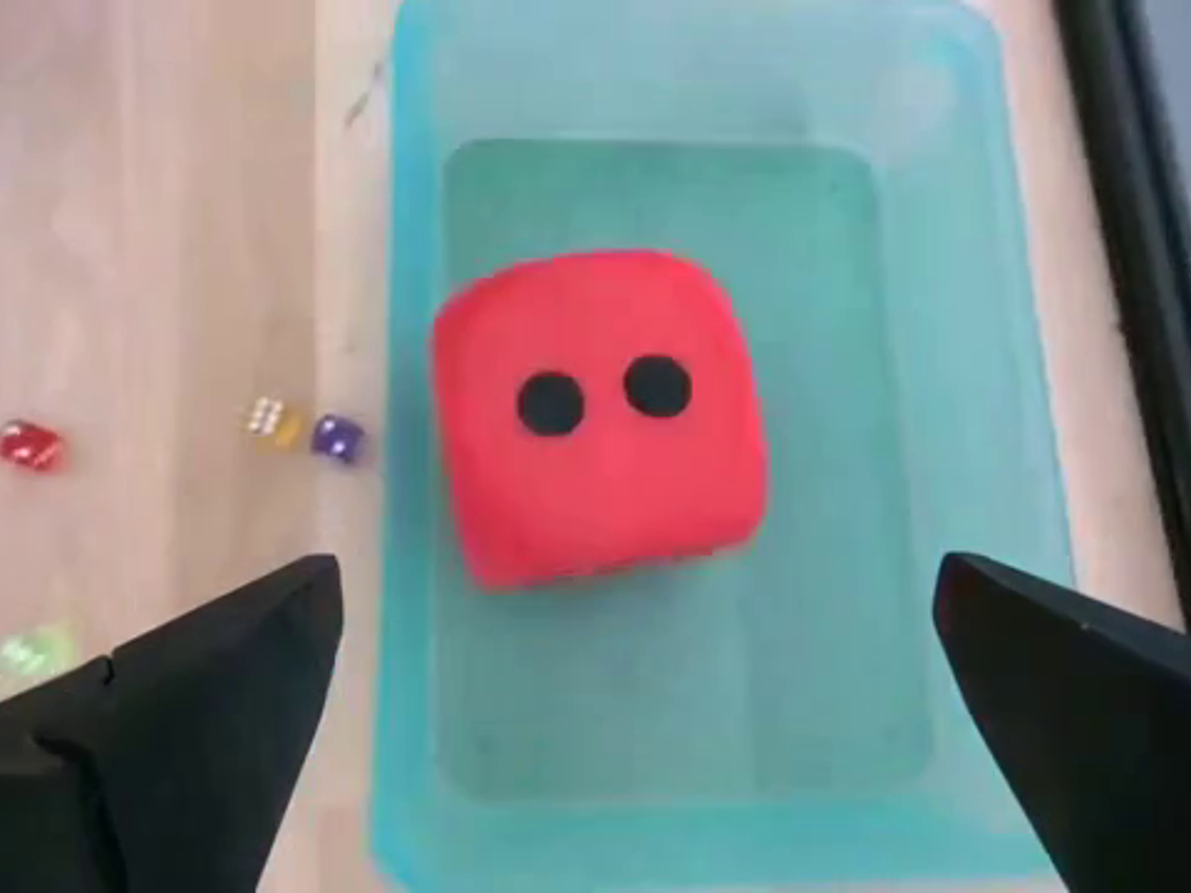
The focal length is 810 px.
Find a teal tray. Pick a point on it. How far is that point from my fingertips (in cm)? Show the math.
Where the fingertips would meet: at (632, 588), depth: about 10.9 cm
Teal tray: at (951, 373), depth: about 29.7 cm
Forward = object depth - fingertip depth = 29.7 - 10.9 = 18.8 cm
Right of the fingertips: about 13.7 cm
Down from the fingertips: about -4.8 cm
Distance = sqrt(forward^2 + right^2 + down^2) = sqrt(18.8^2 + 13.7^2 + (-4.8)^2) = 23.8 cm
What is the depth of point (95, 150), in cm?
29.2
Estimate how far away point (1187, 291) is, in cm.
29.6
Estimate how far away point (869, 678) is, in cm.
27.1
